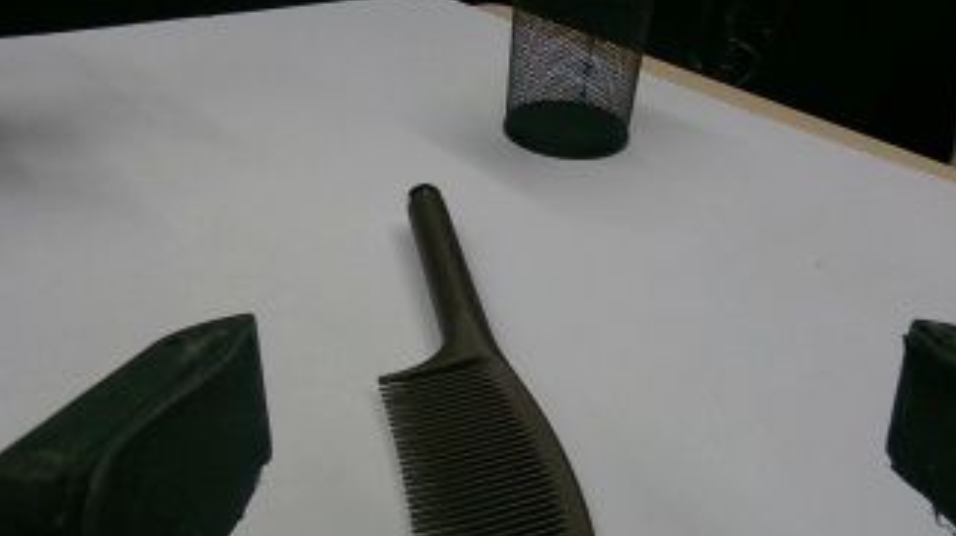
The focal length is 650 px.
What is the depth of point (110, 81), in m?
0.44
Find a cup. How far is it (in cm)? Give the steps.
Position in the image: (578, 57)
Edges: (511, 53), (641, 61)
Apparent span = sqrt((641 - 511)^2 + (61 - 53)^2) = 130 px
Actual span: about 7.7 cm
Depth = focal length * actual span / apparent span = 650 * 7.7 / 130 = 38.5 cm
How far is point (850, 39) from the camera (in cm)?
163.1
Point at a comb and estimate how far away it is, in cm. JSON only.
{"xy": [489, 490], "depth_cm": 18.8}
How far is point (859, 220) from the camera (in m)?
0.36
